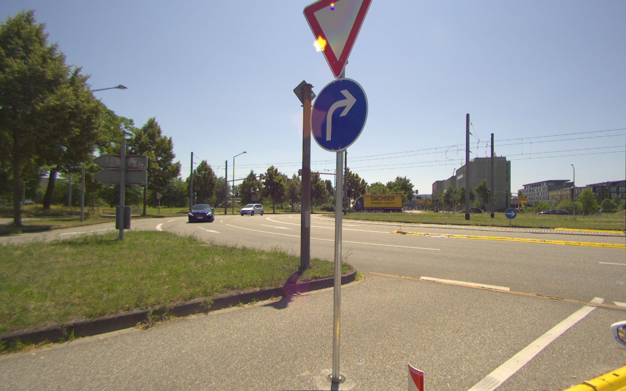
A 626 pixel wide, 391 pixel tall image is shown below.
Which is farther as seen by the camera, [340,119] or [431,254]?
[431,254]

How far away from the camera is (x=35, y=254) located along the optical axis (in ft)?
26.5

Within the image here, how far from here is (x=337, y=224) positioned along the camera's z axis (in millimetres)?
19468

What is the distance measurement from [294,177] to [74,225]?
60.0 metres

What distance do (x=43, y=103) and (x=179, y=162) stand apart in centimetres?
2504

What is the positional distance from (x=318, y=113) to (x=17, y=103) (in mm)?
21844

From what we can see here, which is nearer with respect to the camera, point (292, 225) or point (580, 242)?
point (580, 242)

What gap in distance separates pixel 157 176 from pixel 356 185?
45.4 metres

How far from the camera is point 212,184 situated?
204ft

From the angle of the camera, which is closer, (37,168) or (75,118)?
(75,118)

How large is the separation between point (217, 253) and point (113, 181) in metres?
5.61

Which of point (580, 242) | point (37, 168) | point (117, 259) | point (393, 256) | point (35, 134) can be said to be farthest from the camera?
point (37, 168)

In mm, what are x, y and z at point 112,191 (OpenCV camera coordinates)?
(-49164, -1574, 77746)

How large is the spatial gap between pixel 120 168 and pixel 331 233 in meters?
8.66

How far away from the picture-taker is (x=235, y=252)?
8.22 m

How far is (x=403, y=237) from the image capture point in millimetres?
13248

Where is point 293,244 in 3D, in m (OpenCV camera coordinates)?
(-0.79, 1.59, 11.37)

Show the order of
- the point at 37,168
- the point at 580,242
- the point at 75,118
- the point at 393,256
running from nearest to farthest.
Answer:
1. the point at 393,256
2. the point at 580,242
3. the point at 75,118
4. the point at 37,168

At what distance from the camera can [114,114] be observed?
37.5 meters

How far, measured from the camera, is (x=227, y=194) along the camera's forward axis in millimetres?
53464

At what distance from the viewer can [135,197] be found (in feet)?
262

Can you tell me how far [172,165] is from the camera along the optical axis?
3900 cm

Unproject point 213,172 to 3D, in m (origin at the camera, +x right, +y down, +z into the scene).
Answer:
(-19.71, -4.66, 61.78)
